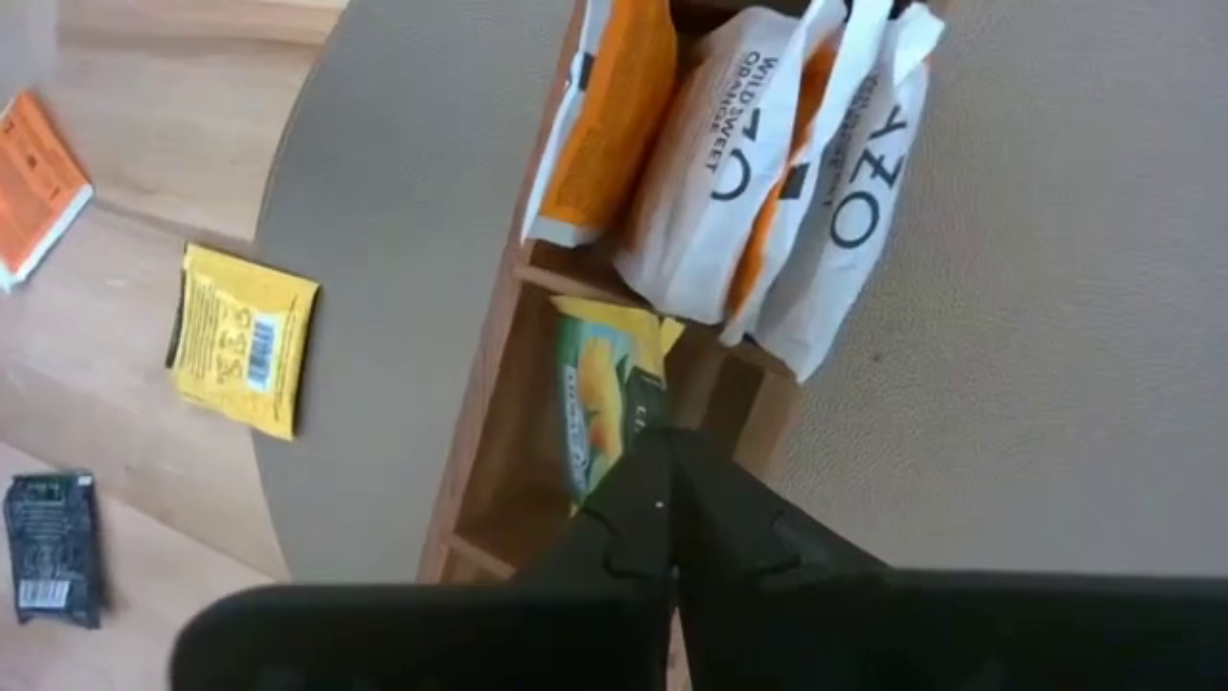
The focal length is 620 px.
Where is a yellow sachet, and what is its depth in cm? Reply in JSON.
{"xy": [244, 308], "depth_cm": 24.7}
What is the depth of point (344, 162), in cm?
23.2
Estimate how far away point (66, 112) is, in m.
0.284
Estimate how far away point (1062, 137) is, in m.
0.155
